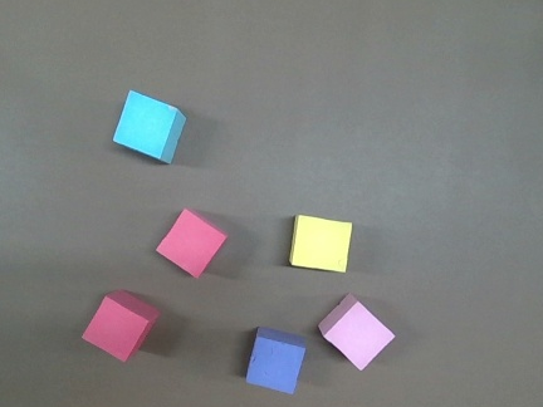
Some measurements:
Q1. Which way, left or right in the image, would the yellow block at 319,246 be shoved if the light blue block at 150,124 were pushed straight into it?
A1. Right

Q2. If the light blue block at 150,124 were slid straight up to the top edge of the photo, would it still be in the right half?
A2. No

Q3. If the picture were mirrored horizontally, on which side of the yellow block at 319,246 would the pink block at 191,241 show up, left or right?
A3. Right

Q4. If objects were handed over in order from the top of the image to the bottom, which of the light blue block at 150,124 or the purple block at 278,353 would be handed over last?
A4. The purple block

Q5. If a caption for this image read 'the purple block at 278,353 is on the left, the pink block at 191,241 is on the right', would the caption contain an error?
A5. Yes

